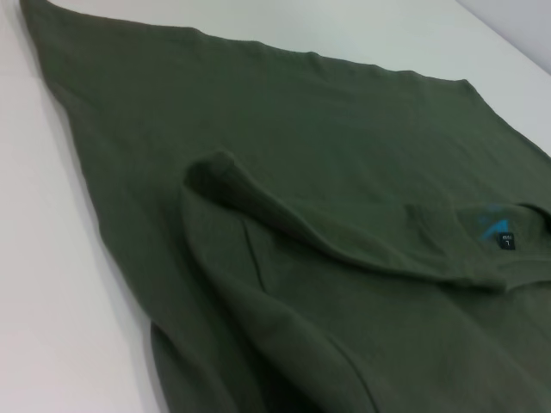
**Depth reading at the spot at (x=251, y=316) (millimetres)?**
235

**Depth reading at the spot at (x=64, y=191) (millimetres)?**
254

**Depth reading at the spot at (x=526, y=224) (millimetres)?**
421

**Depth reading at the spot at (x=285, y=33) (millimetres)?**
536

